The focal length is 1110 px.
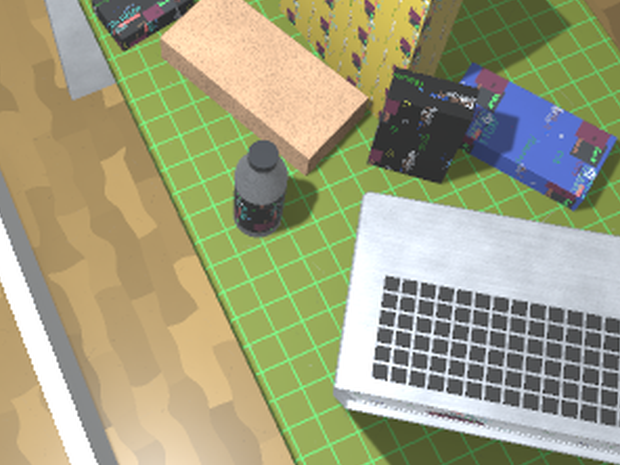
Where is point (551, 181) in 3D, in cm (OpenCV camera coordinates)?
(25.7, -5.7, 123.9)

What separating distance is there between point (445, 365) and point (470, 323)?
0.175ft

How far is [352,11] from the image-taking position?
1166 mm

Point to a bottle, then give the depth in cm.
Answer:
[260,189], 111.0 cm

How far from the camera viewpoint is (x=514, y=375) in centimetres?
119.0

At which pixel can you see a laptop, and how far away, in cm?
[514,334], 120.5 cm

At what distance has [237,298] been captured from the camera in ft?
3.956

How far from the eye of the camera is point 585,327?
3.983 feet

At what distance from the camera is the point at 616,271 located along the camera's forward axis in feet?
4.061

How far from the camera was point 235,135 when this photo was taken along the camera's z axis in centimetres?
127.0

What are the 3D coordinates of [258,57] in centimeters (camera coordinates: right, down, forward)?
(-5.8, -19.7, 124.9)

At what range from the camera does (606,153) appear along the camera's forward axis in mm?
1255

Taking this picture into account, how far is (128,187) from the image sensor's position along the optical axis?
6.413 ft

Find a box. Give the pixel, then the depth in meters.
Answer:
[422, 124], 1.146 meters
